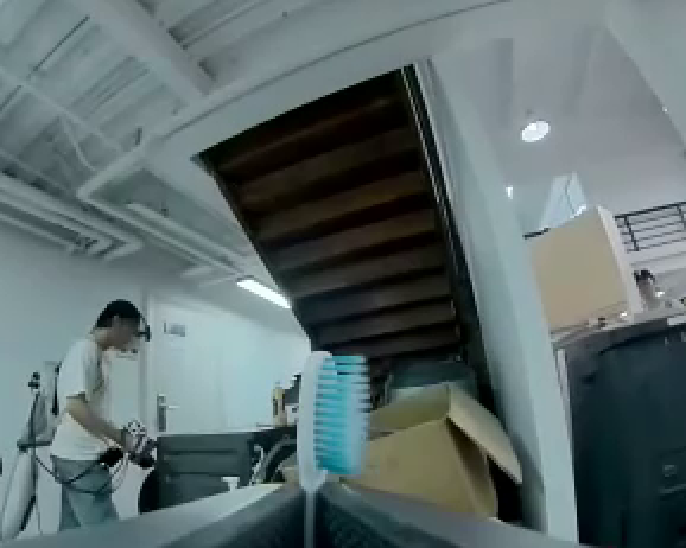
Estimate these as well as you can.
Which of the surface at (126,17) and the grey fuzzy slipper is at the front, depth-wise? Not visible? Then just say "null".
null
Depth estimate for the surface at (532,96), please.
14.5 ft.
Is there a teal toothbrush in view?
Yes.
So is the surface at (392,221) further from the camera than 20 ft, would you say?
No.
